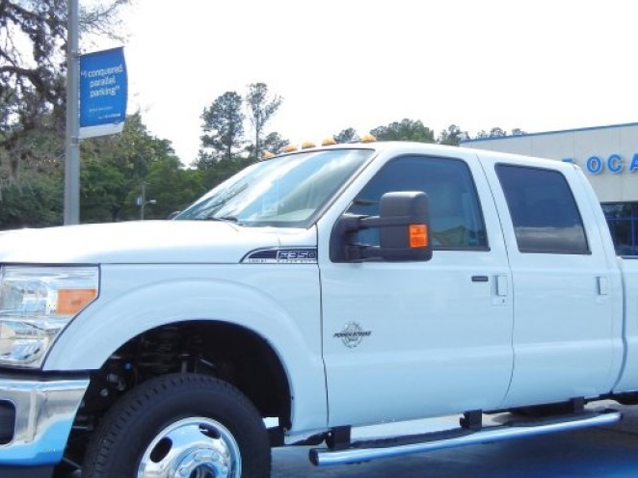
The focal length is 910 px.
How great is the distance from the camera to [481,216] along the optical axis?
543cm

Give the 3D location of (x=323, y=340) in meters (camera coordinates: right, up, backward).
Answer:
(0.02, -0.50, -4.53)

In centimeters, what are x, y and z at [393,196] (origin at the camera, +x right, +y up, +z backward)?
(36, 21, -442)

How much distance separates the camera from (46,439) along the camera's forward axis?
12.4 ft

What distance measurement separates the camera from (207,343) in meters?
4.65

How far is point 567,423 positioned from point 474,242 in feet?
4.17

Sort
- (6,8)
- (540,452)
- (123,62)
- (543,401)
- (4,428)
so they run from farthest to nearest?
(6,8), (123,62), (540,452), (543,401), (4,428)

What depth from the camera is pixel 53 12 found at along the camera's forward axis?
1692 centimetres

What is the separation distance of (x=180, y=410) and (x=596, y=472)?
336 cm

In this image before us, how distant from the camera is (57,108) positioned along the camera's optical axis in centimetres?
1758

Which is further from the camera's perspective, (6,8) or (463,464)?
(6,8)

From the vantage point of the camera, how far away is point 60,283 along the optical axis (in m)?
3.89

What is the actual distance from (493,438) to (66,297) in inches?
99.4

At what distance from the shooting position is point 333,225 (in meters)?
4.65

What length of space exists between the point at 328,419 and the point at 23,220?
61.3 metres

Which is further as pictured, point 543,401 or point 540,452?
point 540,452

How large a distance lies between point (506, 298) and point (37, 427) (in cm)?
272

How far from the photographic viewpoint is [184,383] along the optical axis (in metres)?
4.13

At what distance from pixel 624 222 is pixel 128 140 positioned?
2544cm

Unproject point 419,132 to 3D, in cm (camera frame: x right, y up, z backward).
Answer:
(624, 660, -5608)

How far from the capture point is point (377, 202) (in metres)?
5.00

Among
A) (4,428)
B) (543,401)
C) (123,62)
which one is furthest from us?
(123,62)

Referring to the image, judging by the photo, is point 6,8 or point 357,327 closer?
point 357,327
